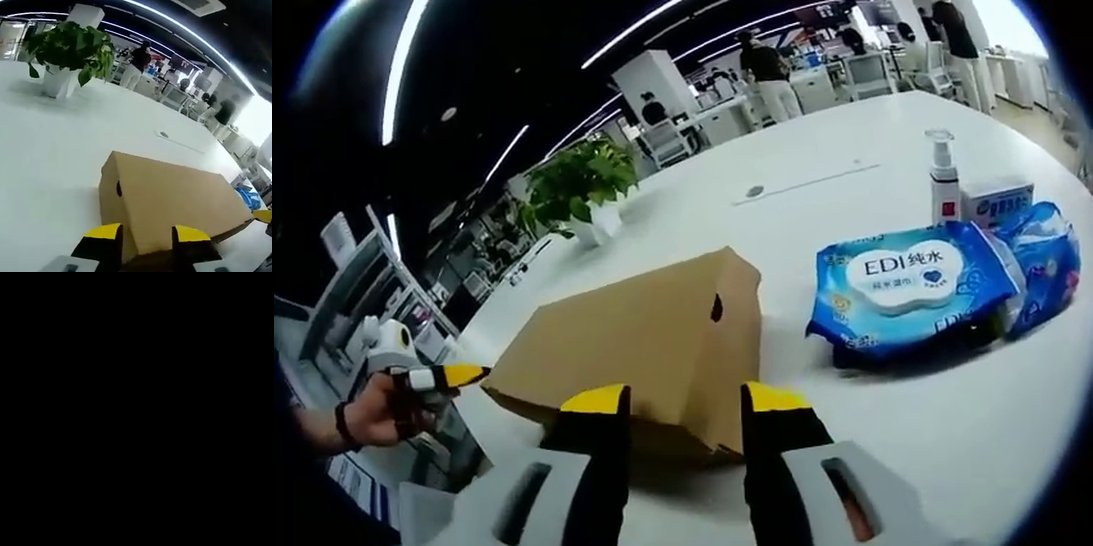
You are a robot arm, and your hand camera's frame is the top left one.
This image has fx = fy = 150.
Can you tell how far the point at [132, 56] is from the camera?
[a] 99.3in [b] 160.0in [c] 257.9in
a
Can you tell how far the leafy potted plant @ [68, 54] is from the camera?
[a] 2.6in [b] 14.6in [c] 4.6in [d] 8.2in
b
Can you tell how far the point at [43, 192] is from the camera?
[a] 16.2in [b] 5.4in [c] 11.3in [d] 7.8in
d
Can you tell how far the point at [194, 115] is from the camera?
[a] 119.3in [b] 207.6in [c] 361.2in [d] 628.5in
a
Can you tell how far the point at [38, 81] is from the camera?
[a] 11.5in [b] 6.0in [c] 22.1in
c
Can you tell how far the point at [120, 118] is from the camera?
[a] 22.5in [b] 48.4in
a
